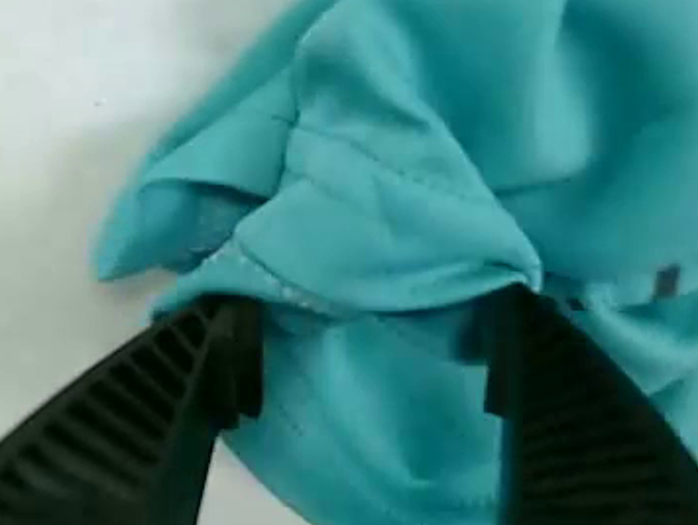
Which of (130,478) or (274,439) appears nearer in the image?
(130,478)

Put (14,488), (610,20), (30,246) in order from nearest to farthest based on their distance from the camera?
(14,488)
(610,20)
(30,246)

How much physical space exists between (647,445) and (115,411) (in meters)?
0.059

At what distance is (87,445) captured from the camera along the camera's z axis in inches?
3.83

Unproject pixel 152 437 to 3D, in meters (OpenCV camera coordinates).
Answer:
(-0.022, 0.020, 0.101)

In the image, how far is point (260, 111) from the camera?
0.138m

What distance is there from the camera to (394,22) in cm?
12.2

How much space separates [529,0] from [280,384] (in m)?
0.071

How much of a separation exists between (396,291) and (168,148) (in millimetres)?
47

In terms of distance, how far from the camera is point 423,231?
12.5 cm

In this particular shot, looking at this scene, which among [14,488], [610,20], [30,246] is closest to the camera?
[14,488]

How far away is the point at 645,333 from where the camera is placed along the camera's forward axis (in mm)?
146

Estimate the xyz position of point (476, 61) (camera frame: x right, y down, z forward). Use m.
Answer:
(0.018, -0.028, 0.122)

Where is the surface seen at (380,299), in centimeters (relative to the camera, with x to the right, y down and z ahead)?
(0.4, 0.5, 12.8)

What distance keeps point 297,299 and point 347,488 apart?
0.146ft

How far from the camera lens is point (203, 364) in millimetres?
115

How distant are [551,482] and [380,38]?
6.2 cm

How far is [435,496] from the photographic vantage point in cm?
16.0

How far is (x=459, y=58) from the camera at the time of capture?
0.403ft

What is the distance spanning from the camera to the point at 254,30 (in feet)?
0.457

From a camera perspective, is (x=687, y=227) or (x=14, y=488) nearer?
(x=14, y=488)

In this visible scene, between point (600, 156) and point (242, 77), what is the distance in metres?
0.057
